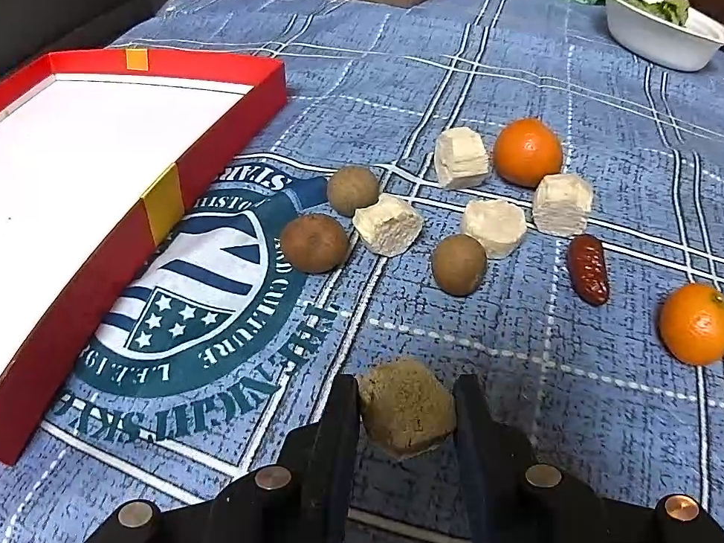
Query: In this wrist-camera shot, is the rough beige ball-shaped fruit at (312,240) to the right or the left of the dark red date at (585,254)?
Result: left
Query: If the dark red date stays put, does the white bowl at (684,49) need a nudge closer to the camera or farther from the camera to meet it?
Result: closer
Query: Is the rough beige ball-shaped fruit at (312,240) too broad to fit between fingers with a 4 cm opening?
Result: no
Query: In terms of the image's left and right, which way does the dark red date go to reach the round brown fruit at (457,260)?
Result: left
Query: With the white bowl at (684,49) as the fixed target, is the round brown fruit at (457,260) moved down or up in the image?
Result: up
